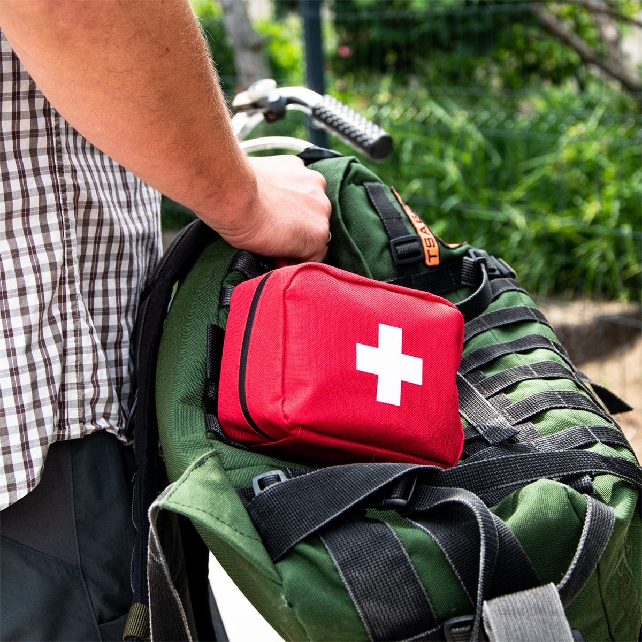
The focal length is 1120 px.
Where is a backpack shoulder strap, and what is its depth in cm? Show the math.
Pixel: (145, 390)
Edges: (132, 634), (190, 223)
Size in the image = sqrt((190 - 132)**2 + (634 - 223)**2) = 415 px
Real size ~ 37.2 cm
Depth = focal length * real size / size in the image = 1120 * 37.2 / 415 = 100.4 cm
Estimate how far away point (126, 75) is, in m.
0.869
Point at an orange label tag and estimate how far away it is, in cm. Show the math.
Pixel: (421, 234)
Edges: (394, 187), (438, 264)
Size in the image = sqrt((438 - 394)**2 + (264 - 187)**2) = 89 px
Real size ~ 8.9 cm
Depth = focal length * real size / size in the image = 1120 * 8.9 / 89 = 112.0 cm
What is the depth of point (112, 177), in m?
1.040
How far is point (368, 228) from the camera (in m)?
1.111
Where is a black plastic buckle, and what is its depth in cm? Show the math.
Pixel: (491, 264)
Edges: (468, 250), (514, 276)
Size in the image = sqrt((514 - 468)**2 + (276 - 250)**2) = 53 px
Real size ~ 5.5 cm
Depth = focal length * real size / size in the image = 1120 * 5.5 / 53 = 116.2 cm
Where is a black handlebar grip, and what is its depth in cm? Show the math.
Pixel: (353, 128)
Edges: (315, 105), (391, 153)
Size in the image = sqrt((391 - 315)**2 + (153 - 105)**2) = 90 px
Real size ~ 10.5 cm
Depth = focal length * real size / size in the image = 1120 * 10.5 / 90 = 130.7 cm
